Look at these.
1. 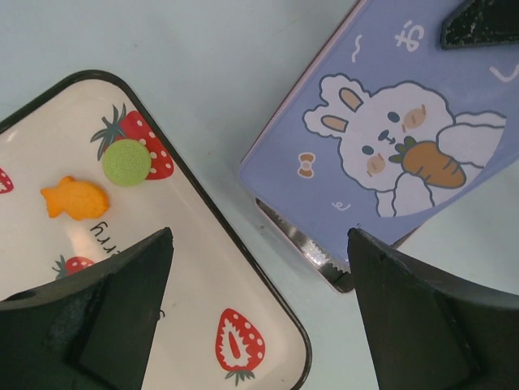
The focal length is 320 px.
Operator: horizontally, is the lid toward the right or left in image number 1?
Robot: Right
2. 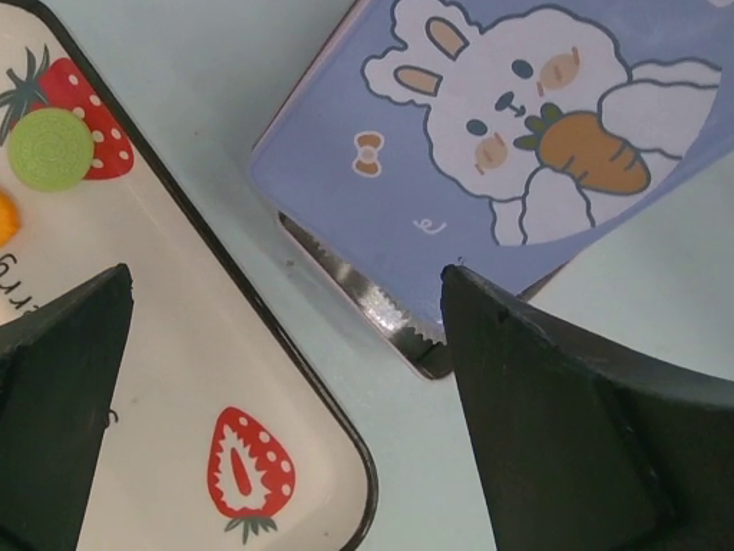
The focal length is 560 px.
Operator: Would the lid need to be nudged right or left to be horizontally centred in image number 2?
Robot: Left
